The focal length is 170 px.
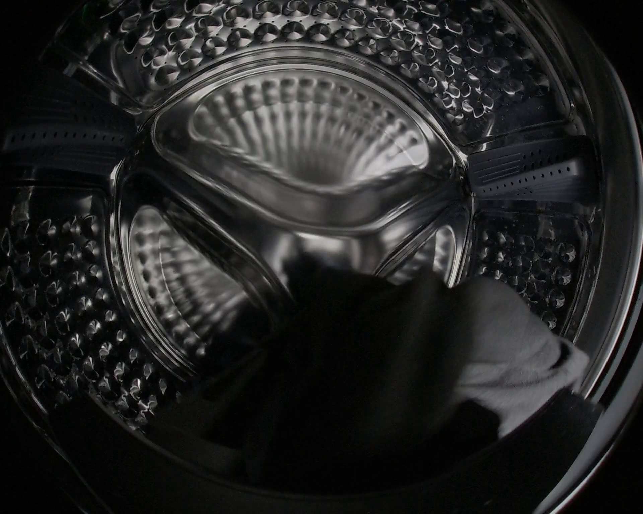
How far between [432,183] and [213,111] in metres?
0.27

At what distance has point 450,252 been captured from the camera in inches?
9.12

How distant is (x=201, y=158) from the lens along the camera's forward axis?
13.1cm

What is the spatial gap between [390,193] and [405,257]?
0.236 feet

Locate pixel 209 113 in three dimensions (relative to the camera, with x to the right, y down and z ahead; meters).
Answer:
(-0.115, -0.150, 0.129)

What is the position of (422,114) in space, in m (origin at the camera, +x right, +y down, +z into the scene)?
(0.138, -0.193, 0.172)

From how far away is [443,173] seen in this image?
0.629 ft

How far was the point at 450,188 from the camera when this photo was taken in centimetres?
19.6

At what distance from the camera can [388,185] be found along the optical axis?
0.17m

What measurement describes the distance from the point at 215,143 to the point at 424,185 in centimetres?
23.4

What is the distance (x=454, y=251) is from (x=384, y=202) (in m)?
0.17

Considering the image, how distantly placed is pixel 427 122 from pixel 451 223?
0.485 ft

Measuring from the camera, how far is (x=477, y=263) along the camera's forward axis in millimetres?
218

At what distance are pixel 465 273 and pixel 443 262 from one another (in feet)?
0.16

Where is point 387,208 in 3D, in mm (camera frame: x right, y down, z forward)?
(68, -48, 165)

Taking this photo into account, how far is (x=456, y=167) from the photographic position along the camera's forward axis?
19.1 centimetres

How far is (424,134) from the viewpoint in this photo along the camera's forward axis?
0.601 feet

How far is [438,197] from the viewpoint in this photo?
0.19 meters
